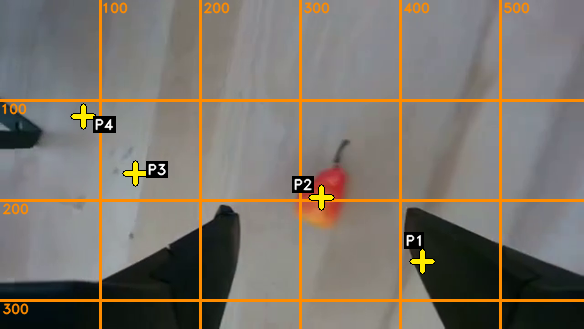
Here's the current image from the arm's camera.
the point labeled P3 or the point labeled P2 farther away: point labeled P3
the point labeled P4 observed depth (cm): 22
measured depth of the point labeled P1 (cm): 9
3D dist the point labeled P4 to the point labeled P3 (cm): 6
